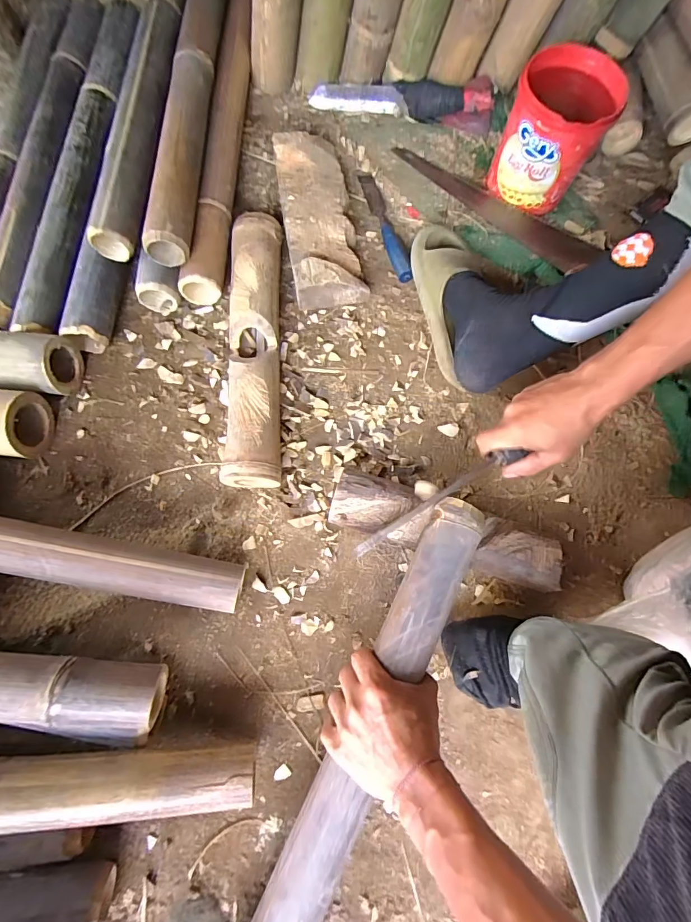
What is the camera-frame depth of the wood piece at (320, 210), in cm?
64.3
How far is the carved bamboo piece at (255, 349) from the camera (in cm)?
58.0
